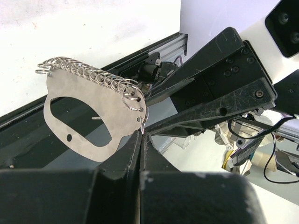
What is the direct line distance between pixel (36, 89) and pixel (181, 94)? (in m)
The real-world distance between pixel (36, 89) and pixel (181, 94) is approximately 0.296 m.
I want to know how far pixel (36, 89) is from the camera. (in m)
Relative to the camera, pixel (36, 89) sits at a depth of 0.358 m.
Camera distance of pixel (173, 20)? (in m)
The z-distance from the camera to pixel (173, 20) is 0.652 m.
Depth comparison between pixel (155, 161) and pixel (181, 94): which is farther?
Of pixel (155, 161) and pixel (181, 94), the one farther from the camera is pixel (181, 94).
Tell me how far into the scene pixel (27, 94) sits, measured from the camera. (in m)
Pixel (27, 94) is at a depth of 0.348 m.
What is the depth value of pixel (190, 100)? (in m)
The depth at pixel (190, 100) is 0.211 m.
